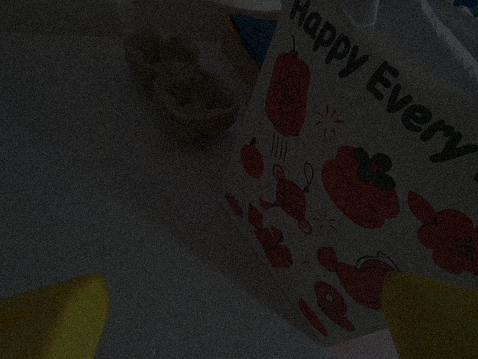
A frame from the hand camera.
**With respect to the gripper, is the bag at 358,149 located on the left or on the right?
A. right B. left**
A. right

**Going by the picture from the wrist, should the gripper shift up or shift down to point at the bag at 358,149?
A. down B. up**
B. up

